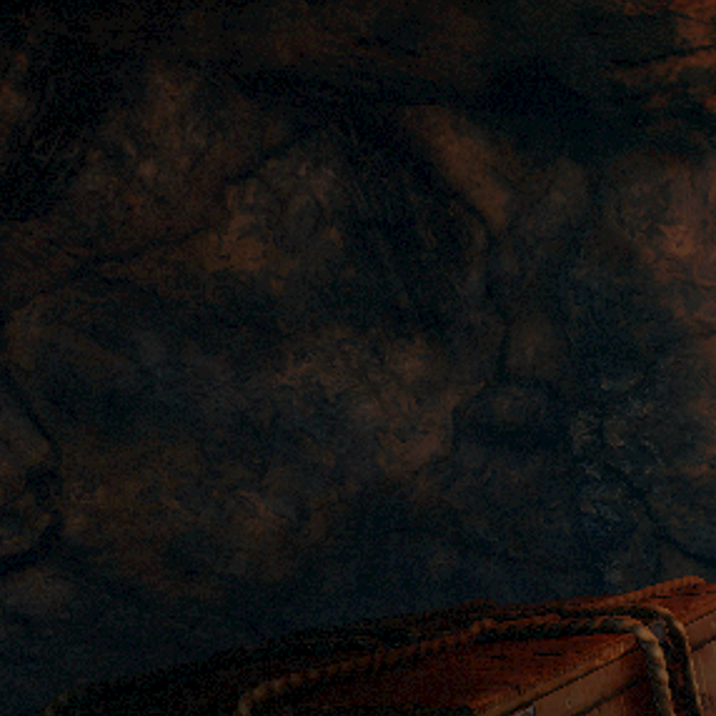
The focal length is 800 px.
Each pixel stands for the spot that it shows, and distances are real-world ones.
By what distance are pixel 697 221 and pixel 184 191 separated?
4.17 metres

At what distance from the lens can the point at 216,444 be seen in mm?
6105

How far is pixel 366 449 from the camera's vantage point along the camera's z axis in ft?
21.3

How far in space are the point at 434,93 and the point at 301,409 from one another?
2.57 m

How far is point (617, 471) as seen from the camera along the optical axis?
6.95m

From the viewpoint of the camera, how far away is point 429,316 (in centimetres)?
674

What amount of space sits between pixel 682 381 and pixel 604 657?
5027mm

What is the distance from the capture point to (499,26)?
5068mm

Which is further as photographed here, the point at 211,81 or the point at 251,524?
the point at 251,524

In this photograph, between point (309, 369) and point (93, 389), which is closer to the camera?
point (93, 389)

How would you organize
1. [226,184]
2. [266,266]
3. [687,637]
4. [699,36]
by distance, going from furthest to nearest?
1. [266,266]
2. [226,184]
3. [699,36]
4. [687,637]

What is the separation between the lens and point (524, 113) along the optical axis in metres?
6.40

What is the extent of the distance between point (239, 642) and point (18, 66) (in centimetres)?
394

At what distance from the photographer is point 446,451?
6.93m

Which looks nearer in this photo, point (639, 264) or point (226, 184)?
point (226, 184)

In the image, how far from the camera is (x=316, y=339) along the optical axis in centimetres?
667

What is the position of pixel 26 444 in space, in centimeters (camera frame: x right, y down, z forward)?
(-209, 57, 522)

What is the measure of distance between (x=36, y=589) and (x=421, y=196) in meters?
3.91

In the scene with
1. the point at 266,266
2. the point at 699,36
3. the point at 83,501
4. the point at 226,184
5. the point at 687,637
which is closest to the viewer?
the point at 687,637

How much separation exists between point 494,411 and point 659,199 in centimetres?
228

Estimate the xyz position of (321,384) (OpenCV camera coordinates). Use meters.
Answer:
(-0.27, 0.24, 6.60)

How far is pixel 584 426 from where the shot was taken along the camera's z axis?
287 inches

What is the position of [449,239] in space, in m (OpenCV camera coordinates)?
(0.74, -0.91, 6.40)
